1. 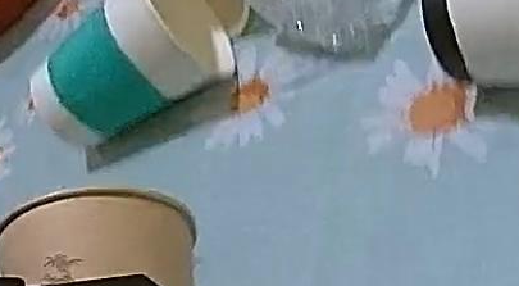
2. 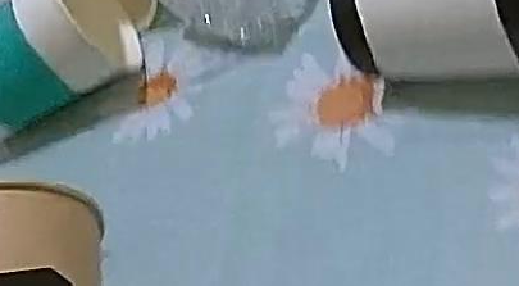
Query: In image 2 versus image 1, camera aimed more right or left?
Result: right
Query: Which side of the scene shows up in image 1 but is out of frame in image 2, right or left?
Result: left
